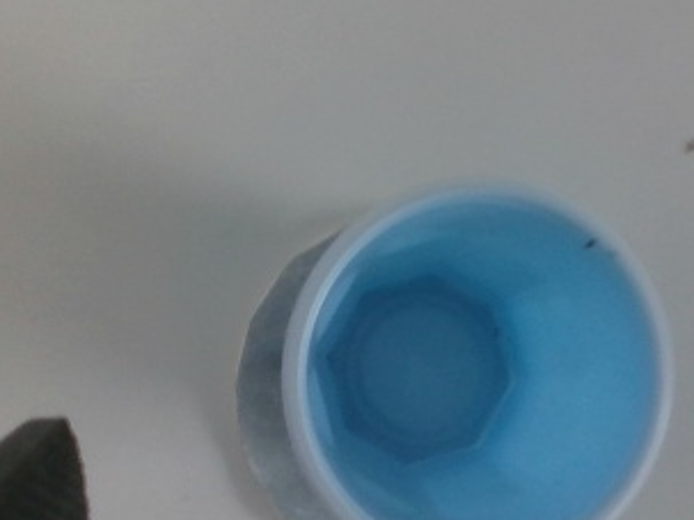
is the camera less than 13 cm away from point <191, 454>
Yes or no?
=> No
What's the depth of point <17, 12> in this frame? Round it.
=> 27 cm
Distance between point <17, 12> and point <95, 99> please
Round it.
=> 3 cm
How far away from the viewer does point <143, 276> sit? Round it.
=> 26 cm
